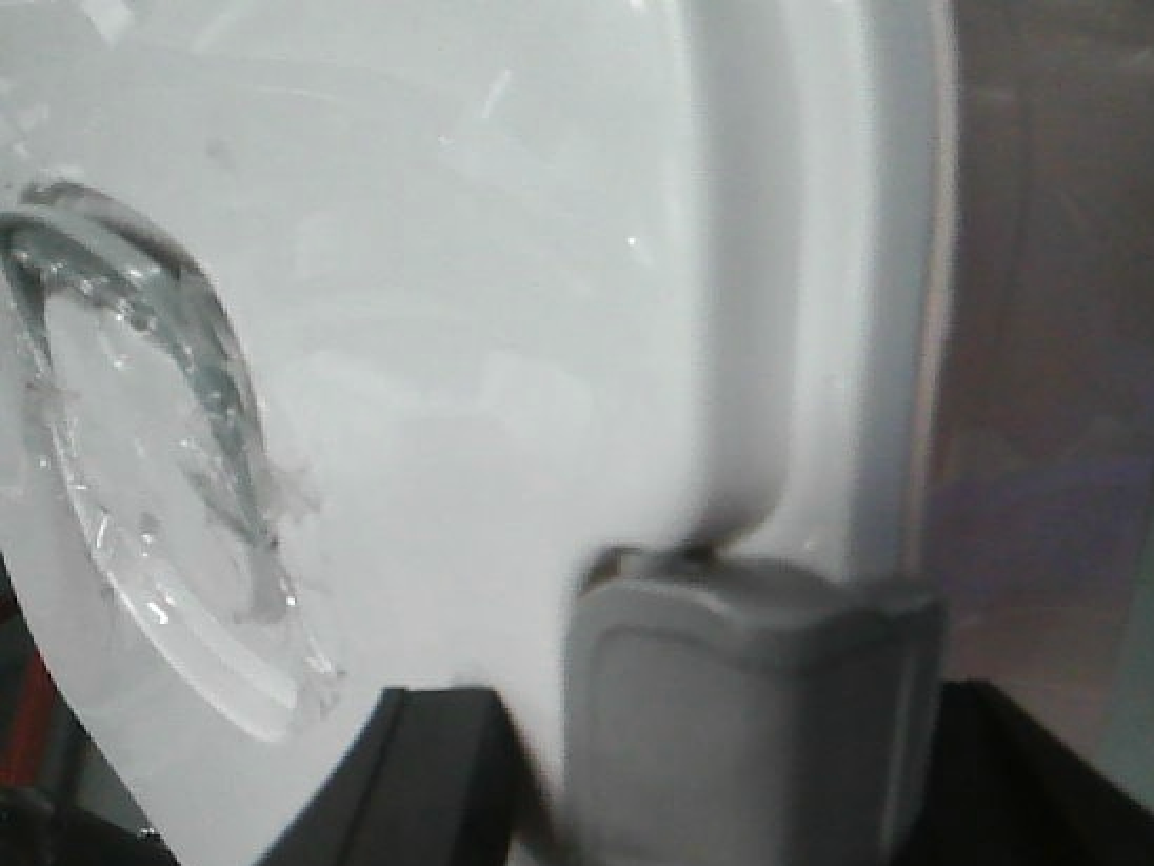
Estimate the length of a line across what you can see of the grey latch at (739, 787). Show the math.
Real size ≈ 3.2 cm
Edge pixels: (567, 784), (919, 792)
Apparent size = √((919 − 567)² + (792 − 784)²) = 352 px
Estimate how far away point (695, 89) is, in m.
0.07
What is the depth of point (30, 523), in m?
0.24
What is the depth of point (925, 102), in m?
0.08
